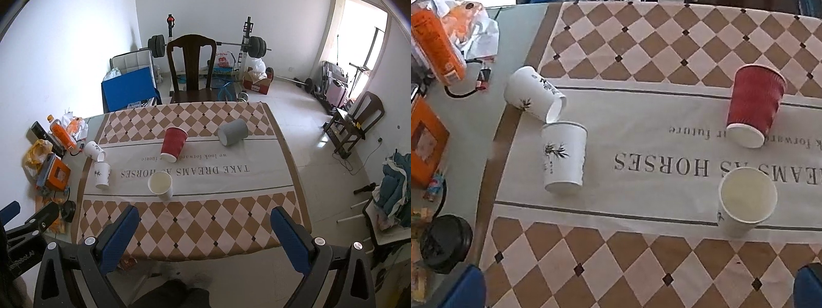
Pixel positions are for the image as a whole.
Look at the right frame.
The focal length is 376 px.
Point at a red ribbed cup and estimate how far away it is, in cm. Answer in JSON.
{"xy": [754, 105], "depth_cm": 53.2}
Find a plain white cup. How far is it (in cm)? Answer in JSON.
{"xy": [746, 201], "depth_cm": 43.8}
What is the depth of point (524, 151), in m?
0.584
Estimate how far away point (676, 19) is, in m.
0.726
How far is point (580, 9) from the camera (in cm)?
75.9
